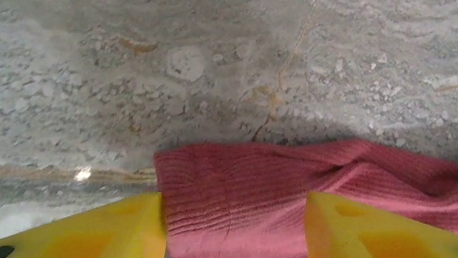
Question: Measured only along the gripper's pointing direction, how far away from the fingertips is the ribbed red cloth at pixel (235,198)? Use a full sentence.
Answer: Measured along the approach axis, the fingertips are short of the ribbed red cloth at pixel (235,198) by 8 mm.

